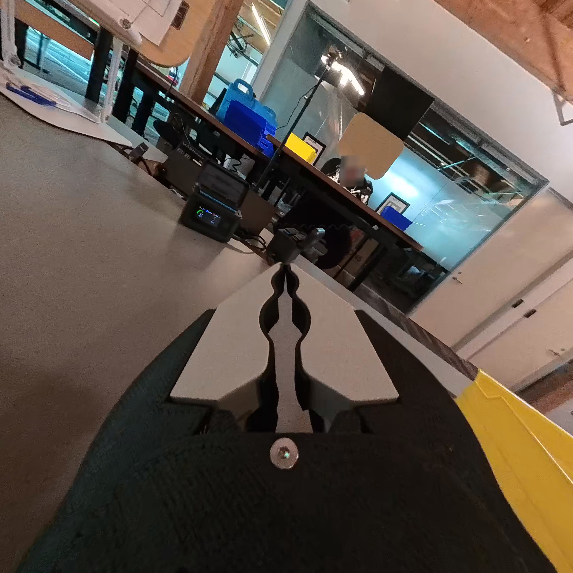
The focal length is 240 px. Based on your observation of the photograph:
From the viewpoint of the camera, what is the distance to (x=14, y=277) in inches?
5.91

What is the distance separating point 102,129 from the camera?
445 millimetres

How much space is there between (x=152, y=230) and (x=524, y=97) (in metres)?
4.39

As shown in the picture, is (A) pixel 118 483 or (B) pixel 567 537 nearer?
(A) pixel 118 483

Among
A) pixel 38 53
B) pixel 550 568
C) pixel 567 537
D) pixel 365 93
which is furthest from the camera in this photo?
pixel 38 53

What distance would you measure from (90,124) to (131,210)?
11.42 inches

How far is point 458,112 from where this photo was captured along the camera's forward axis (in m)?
2.95

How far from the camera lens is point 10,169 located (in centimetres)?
22.5

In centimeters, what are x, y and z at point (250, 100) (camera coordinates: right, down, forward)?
(-26.4, -137.6, 177.7)

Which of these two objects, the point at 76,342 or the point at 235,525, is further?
the point at 76,342

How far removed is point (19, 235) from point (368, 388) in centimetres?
25.1

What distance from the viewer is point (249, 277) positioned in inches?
13.11

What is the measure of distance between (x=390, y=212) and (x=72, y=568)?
197.4cm

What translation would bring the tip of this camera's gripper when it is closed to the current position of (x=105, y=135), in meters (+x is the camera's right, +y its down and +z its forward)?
(-0.325, -0.259, 0.278)

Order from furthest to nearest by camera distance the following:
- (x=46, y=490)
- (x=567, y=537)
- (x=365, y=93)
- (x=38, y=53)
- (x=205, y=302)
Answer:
(x=38, y=53) > (x=365, y=93) > (x=205, y=302) > (x=567, y=537) > (x=46, y=490)

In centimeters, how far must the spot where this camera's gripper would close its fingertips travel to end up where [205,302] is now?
12.0

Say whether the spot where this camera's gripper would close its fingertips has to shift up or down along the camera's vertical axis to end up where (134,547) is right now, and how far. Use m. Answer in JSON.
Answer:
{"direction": "down", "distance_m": 0.055}

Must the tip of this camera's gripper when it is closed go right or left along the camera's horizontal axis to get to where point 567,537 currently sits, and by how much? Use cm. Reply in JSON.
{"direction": "right", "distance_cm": 13.8}

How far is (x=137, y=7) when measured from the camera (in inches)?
14.02

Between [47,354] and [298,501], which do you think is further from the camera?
[47,354]

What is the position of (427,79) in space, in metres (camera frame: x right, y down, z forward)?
(1.707, -2.508, 2.909)

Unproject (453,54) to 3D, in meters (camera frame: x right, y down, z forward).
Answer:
(1.939, -2.690, 2.787)

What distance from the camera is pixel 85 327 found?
0.15 metres

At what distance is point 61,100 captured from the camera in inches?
16.19

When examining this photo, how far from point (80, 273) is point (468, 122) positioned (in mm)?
4187

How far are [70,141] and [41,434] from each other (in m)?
0.41

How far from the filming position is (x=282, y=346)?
0.837 ft
